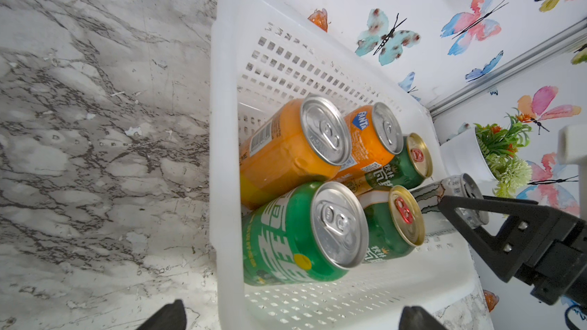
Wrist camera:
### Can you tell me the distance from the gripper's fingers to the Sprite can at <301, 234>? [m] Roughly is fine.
My estimate: 0.05 meters.

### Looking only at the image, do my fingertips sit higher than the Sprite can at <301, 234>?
No.

